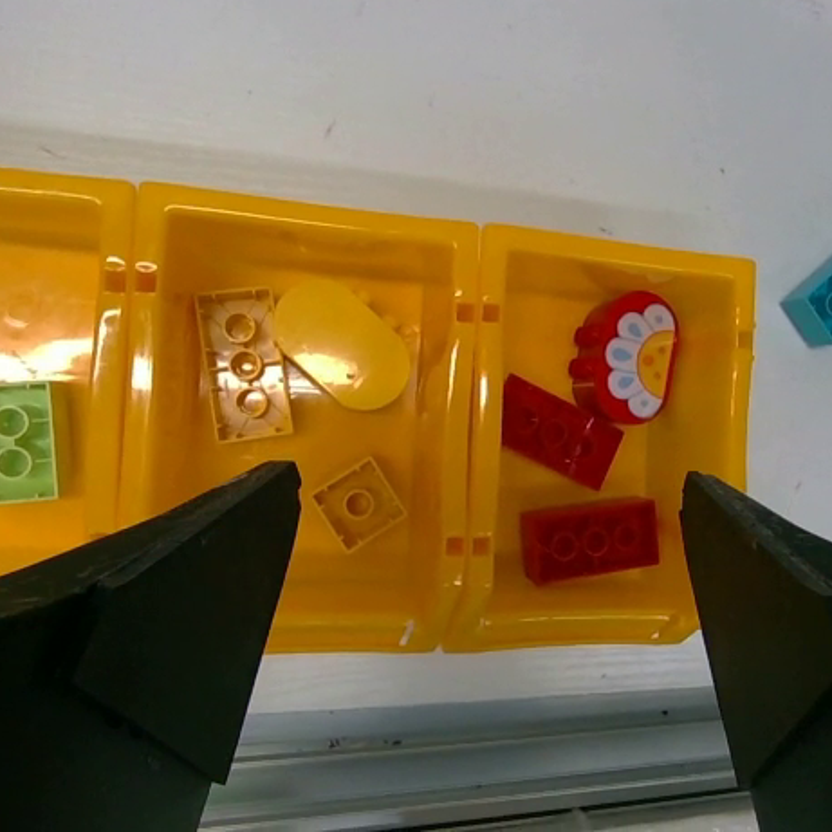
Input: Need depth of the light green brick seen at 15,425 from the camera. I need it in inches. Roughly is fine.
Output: Estimated at 11 inches.
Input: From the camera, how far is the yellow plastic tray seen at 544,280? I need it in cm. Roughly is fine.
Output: Looks like 31 centimeters.
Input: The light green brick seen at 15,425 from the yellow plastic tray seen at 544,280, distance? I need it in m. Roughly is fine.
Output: About 0.22 meters.
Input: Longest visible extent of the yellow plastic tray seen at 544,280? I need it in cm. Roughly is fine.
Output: Estimated 18 centimeters.
